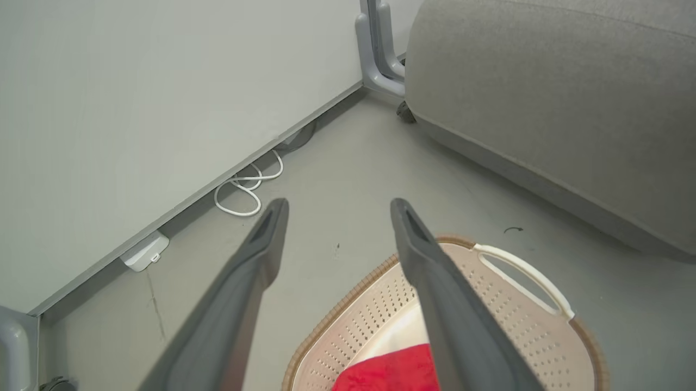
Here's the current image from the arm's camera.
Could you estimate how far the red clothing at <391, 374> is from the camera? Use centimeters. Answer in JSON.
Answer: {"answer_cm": 35.5}
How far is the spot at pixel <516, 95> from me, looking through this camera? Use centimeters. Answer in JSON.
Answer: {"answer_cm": 36.8}
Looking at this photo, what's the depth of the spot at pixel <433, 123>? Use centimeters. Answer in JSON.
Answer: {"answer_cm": 53.5}
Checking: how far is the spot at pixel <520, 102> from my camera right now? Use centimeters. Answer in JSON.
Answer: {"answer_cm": 36.9}
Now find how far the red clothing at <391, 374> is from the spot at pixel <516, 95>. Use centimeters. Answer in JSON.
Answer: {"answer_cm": 42.4}
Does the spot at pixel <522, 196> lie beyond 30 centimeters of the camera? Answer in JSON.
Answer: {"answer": true}
